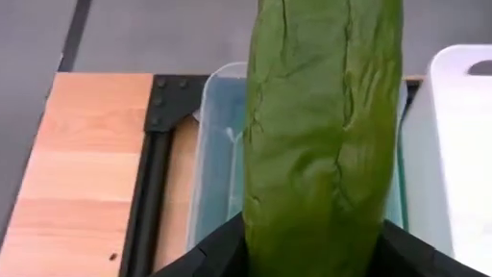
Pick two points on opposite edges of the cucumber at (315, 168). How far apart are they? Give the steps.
Actual size ≈ 3.7 cm
Edge pixels: (244, 168), (393, 169)
Apparent size = √((393 - 244)² + (169 - 168)²) = 149 px
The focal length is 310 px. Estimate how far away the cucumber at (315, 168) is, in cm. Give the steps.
Depth = focal length × actual size / apparent size = 310 × 3.7 / 149 = 7.7 cm
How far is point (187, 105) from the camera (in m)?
0.262
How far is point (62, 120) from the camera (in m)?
0.295
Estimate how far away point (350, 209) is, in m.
0.074
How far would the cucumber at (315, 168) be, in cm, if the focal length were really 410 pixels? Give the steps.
Depth = focal length × actual size / apparent size = 410 × 3.7 / 149 = 10.2 cm
